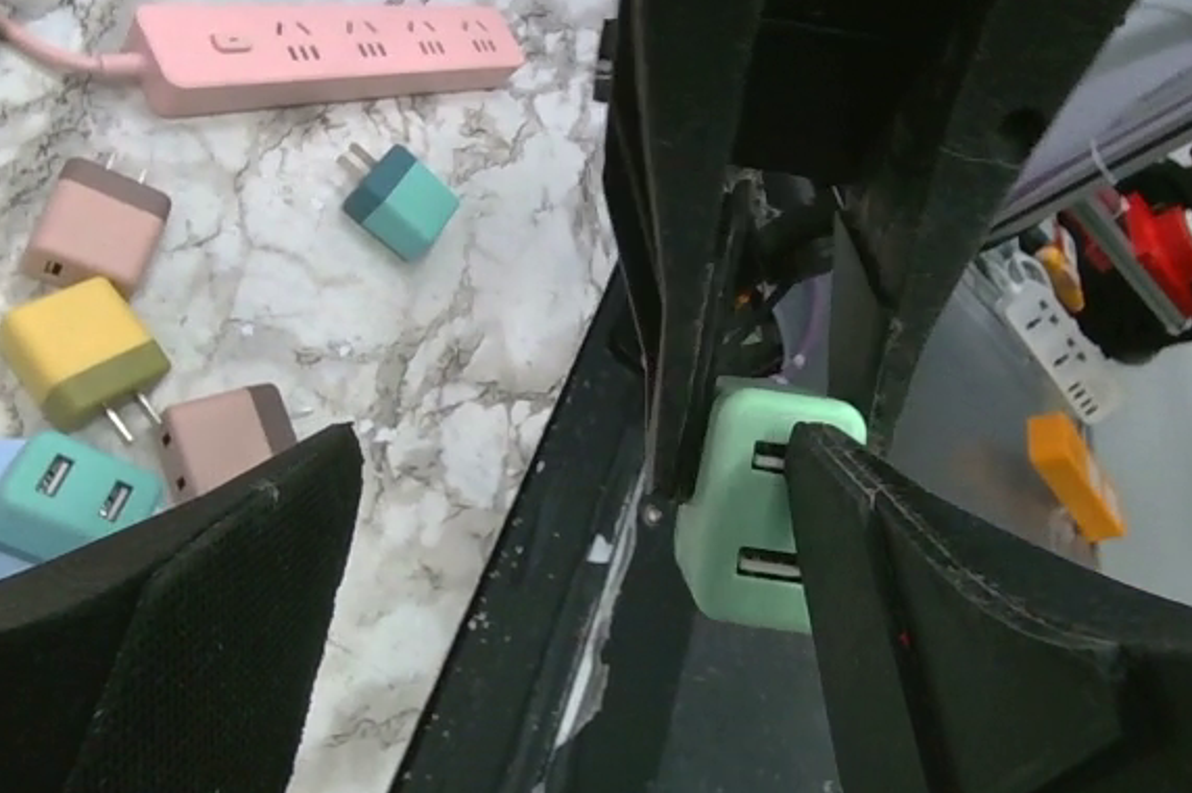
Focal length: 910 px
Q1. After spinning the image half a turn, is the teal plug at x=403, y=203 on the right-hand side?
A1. yes

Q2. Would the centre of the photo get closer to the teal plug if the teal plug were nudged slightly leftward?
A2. no

